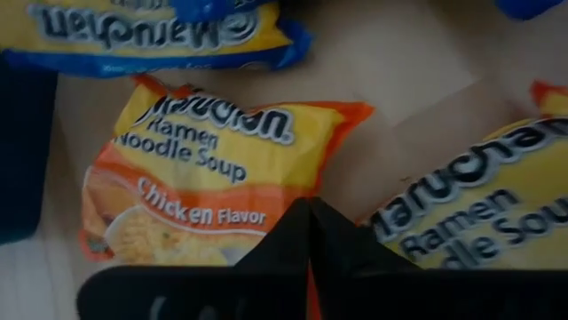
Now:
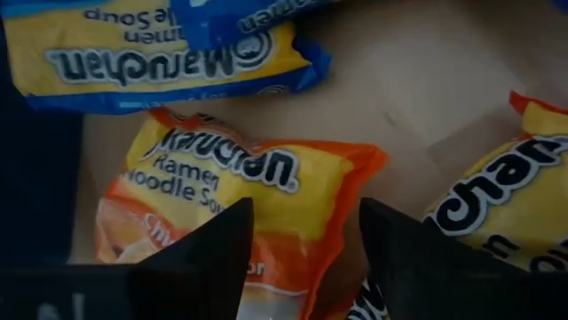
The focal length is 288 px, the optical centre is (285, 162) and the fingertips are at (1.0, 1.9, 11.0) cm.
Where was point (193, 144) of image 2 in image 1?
[189, 106]
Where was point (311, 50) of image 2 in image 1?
[294, 30]
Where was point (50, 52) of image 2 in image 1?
[31, 6]
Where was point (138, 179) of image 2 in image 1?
[132, 142]
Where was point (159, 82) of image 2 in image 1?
[144, 48]
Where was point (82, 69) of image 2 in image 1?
[64, 28]
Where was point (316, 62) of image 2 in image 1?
[297, 42]
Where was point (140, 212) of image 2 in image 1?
[132, 177]
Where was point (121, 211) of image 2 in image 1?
[110, 178]
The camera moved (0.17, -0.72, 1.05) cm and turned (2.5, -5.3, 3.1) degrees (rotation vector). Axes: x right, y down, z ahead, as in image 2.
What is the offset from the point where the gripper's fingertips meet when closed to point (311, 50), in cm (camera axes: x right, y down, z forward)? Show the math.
Match in image 1: (294, 30)
Lens distortion: small
Corrected for the turn = (294, 30) rotated by (-2.5, 5.3, -3.1) degrees = (314, 43)
Parallax in y = 43 - 50 = -7 px, too small to triangulate
Depth by eye ≈ 12.6 cm
Right of the camera = (x - centre x) · depth / focal length = (311 - 285) · 12.6 / 288 = 1.1 cm
Down from the camera = (y - centre y) · depth / focal length = (50 - 162) · 12.6 / 288 = -4.9 cm
From the fingertips = (right, down, depth) - fingertips = (1.1, -4.9, 12.6) - (1.0, 1.9, 11.0) = (0.1, -6.8, 1.6) cm
If I closed now, would that point be between the fingertips? no
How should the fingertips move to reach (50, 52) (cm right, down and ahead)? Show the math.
Match in image 1: (31, 6)
Lens distortion: small
Corrected for the turn = (31, 6) rotated by (-2.5, 5.3, -3.1) degrees = (73, 44)
Parallax in x = 73 - 50 = 23 px
Pixels from centre = 73 - 285 = -212 px
Depth = (focal length · move right - pixels from centre · move ahead) / parallax = (288 · 0.17 - (-212) · 1.05) / 23 = (48.96 - (-222.6)) / 23 = 271.56 / 23 = 11.8 cm
Right of the camera ≈ -9.8 cm
Down from the camera ≈ -4.6 cm
From the fingertips = (right, down, depth) - fingertips = (-9.8, -4.6, 11.8) - (1.0, 1.9, 11.0) = (-10.8, -6.5, 0.8) cm
If I closed now, would that point be between the fingertips? no
